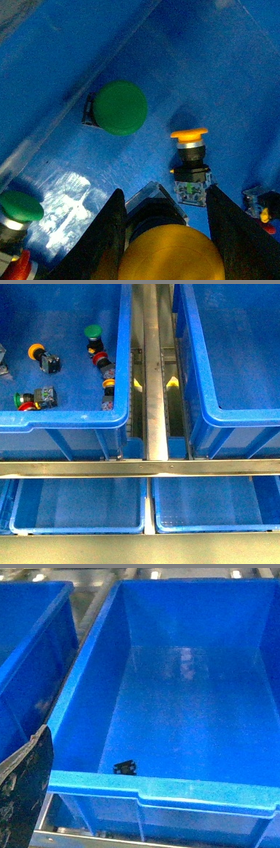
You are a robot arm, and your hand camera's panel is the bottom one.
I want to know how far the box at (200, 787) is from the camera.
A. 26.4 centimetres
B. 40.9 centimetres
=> A
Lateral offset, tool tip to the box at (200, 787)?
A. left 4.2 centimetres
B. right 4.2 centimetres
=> B
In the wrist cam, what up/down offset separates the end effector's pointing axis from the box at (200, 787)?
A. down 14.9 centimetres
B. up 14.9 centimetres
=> A
